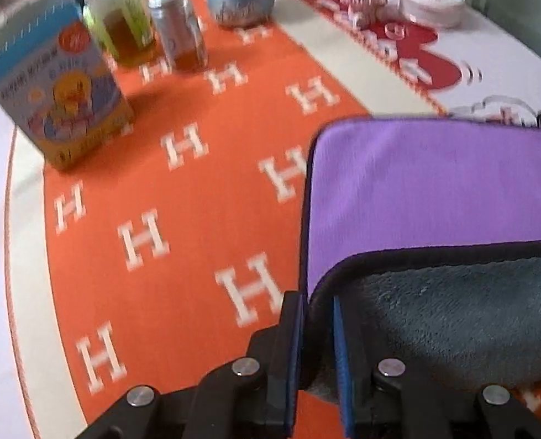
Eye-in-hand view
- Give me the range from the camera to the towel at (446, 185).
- Roughly 27.0 cm from the viewpoint.
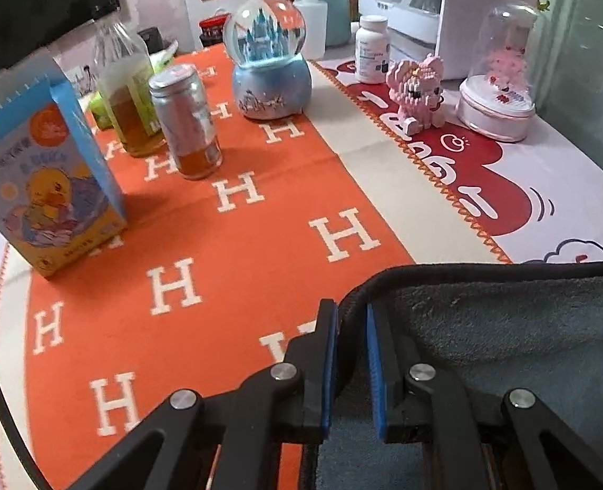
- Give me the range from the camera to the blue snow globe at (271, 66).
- Roughly 33.0 cm from the viewpoint.
